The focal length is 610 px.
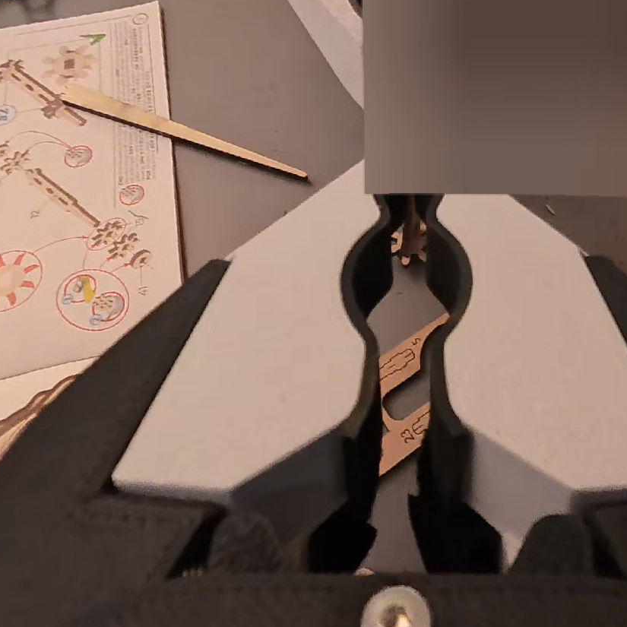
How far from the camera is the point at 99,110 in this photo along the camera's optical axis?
0.241 metres

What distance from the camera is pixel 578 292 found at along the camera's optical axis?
0.084 m

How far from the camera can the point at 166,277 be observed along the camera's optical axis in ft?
0.708

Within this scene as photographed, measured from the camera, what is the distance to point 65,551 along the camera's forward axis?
6.9 cm

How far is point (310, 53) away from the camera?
0.244 m

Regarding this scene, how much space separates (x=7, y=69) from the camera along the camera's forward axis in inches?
10.15

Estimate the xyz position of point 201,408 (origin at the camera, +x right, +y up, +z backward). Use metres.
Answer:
(-0.012, -0.010, -0.079)

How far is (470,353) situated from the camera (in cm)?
7.9

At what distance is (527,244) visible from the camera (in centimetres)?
9.4

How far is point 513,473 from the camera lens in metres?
0.068
